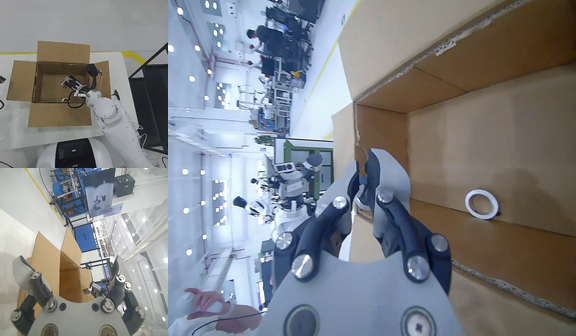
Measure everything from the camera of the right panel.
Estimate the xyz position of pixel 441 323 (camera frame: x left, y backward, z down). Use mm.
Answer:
(-25, -45, 53)

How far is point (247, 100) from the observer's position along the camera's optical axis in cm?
538.2

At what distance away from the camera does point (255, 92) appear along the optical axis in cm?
516.6

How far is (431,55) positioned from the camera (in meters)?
0.158

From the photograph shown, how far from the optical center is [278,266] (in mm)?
61

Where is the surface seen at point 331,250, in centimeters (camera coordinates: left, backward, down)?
(1.7, -7.4, 4.4)

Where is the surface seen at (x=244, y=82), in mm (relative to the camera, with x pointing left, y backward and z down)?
(4400, -5324, -2962)

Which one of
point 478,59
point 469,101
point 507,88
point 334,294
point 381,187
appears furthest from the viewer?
point 469,101

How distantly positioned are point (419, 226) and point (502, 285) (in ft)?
0.412

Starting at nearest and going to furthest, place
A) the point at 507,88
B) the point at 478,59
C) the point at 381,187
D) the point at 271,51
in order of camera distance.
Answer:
the point at 381,187 → the point at 478,59 → the point at 507,88 → the point at 271,51

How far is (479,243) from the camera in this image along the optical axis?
0.588ft

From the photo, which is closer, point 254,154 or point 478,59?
point 478,59

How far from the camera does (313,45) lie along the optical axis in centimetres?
342.5

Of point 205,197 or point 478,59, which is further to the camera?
point 205,197

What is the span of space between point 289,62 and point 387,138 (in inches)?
186.57

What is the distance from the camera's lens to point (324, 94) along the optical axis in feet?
9.485

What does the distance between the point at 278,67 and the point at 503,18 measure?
5.069 metres

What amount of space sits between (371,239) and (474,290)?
0.163 m

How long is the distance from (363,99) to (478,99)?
20.3 centimetres

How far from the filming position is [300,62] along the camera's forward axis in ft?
12.269

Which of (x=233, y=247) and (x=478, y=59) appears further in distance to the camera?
(x=233, y=247)

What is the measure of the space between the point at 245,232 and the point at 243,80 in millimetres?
5682

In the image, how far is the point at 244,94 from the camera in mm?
5347
